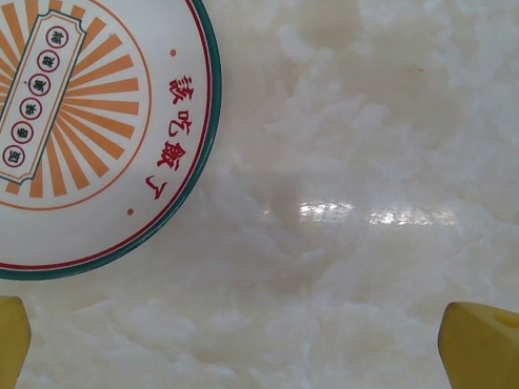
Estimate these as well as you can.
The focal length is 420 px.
**Is the round plate at (37, 94) to the gripper's left or to its right?**
left

**Advance the TCP 0.07 metres along its approach direction: would it remain short of the round plate at (37, 94)? (yes/no)**
yes

